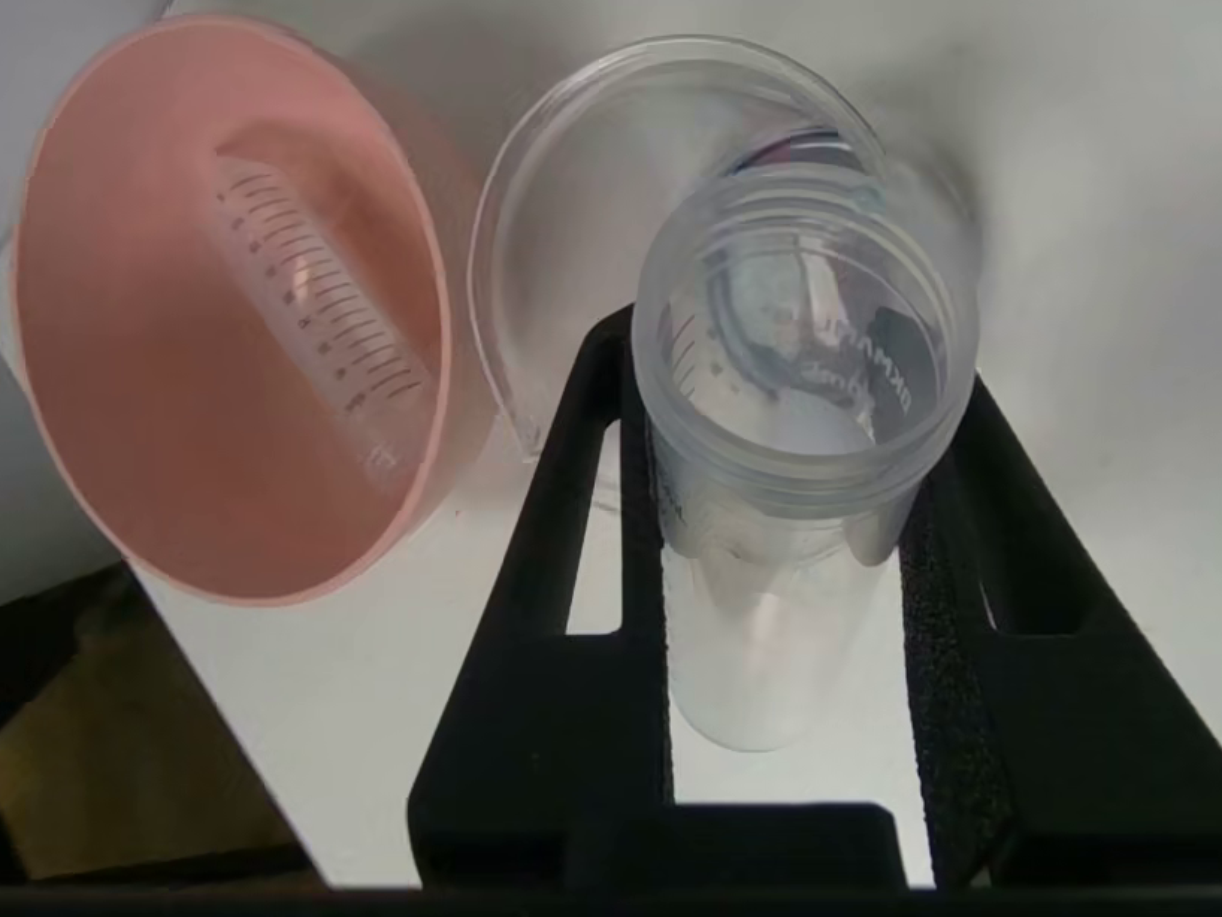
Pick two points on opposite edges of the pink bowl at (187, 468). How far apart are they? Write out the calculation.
Physical size ~ 14.8 cm
Opposite edges: (146, 28), (313, 594)
Apparent size = sqrt((313 - 146)**2 + (594 - 28)**2) = 590 px
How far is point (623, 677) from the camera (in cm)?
7.6
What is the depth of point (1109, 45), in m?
0.227
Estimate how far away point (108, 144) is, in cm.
26.7
